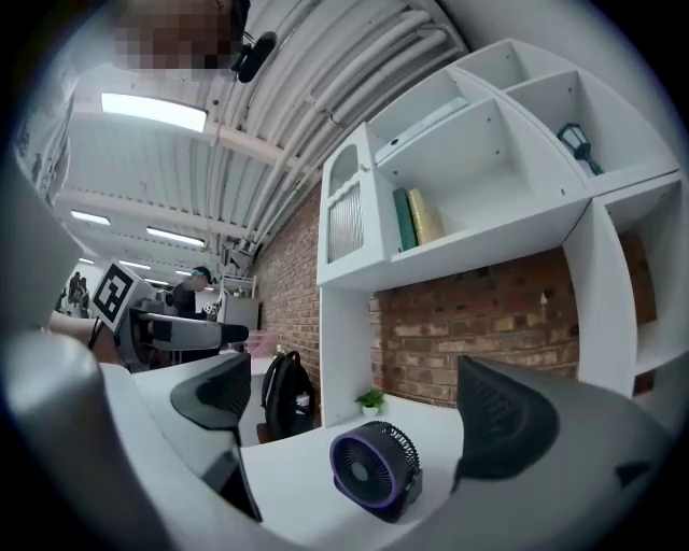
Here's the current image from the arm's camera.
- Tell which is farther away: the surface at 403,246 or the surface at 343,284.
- The surface at 343,284
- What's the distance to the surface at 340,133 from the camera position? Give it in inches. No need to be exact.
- 45 inches
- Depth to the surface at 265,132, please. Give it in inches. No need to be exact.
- 53 inches
